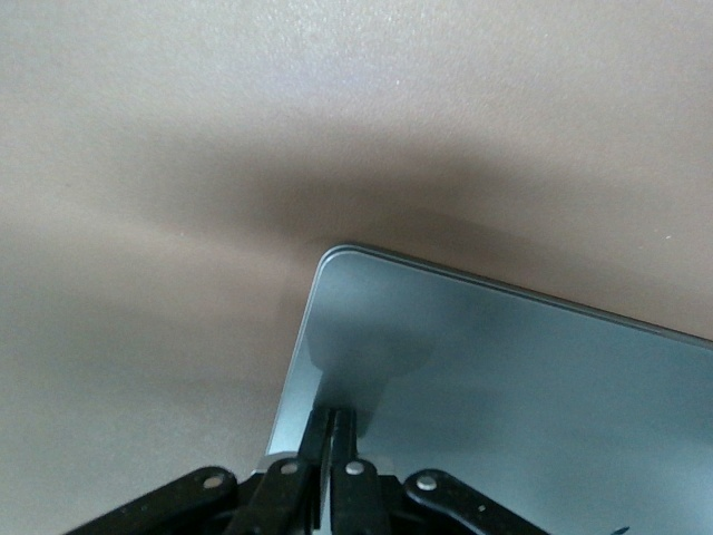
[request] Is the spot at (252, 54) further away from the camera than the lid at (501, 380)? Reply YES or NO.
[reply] NO.
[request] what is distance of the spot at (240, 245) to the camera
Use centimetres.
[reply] 14.5
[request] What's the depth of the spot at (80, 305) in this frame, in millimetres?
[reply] 152
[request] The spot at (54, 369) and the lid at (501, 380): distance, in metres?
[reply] 0.169
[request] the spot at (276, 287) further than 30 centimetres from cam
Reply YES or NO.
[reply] NO.
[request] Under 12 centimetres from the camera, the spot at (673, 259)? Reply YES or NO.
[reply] NO.
